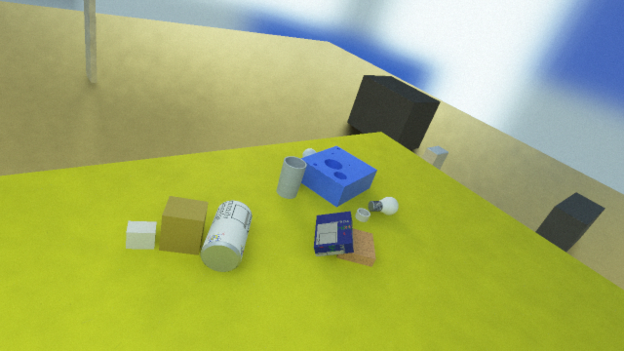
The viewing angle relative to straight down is 61°.
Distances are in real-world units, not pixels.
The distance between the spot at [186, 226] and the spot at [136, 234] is 7.9 centimeters.
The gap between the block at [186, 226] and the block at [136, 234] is 0.8 centimeters.
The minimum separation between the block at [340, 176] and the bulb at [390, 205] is 4.8 centimeters.
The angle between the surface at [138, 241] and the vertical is 0°.
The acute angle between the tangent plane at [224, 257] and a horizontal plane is 90°.
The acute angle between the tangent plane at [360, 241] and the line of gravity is 90°.
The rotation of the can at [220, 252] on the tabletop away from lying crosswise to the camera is 89°.
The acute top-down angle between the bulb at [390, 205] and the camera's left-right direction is 22°.
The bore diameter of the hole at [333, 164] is 4.8 centimeters.
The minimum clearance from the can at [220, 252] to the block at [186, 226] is 0.7 centimeters.
